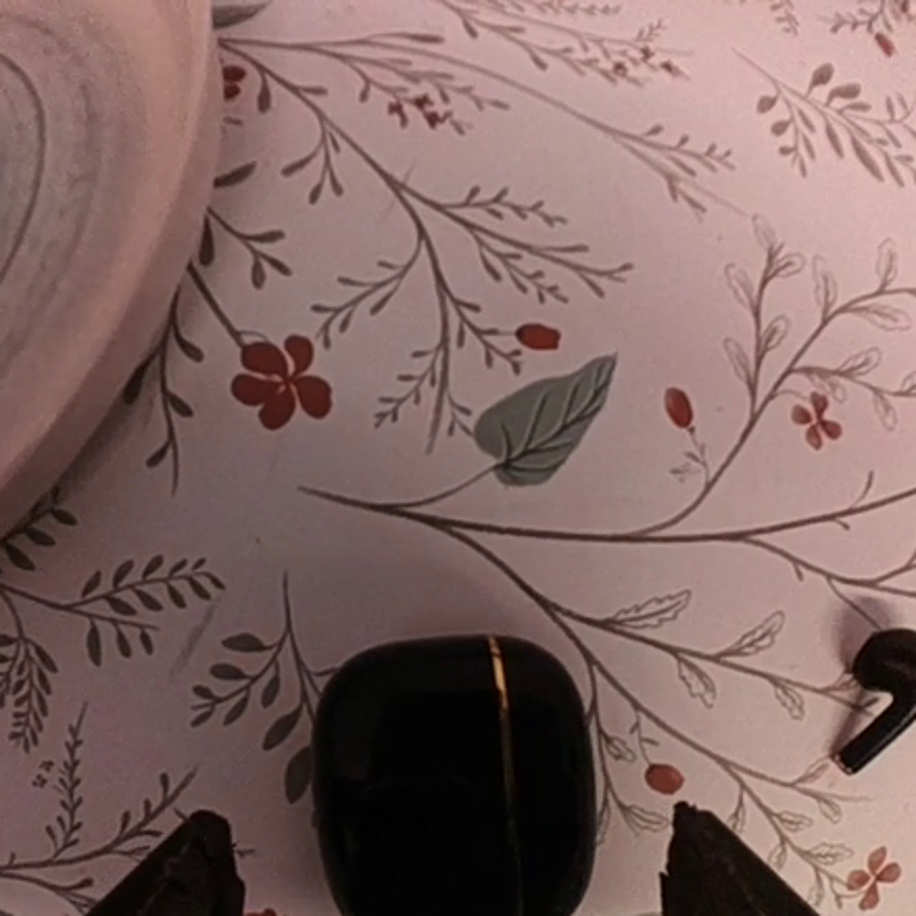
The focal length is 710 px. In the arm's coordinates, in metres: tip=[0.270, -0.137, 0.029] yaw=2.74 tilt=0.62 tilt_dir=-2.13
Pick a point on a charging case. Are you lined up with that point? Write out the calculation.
Charging case: at (453, 787)
Where the gripper would land if it went straight down: (450, 845)
Offset right in the picture ≈ 0.001 m
Offset up in the picture ≈ 0.009 m
Picture right, in the arm's axes = (cos(yaw), sin(yaw)) = (cos(2.74), sin(2.74)) = (-0.920, 0.391)
Picture up, in the arm's axes = (-sin(yaw), cos(yaw)) = (-0.391, -0.920)
Move = offset right × picture right + offset up × picture up = 0.001 × (-0.920, 0.391) + 0.009 × (-0.391, -0.920) = (-0.004, -0.008) m
Target = tip + move = (0.270, -0.137) + (-0.004, -0.008) = (0.266, -0.145) m
Length of the move = √((-0.004)² + (-0.008)²) = 0.009 m
Lined up (within 0.02 m)? 0.009 < 0.02, so yes
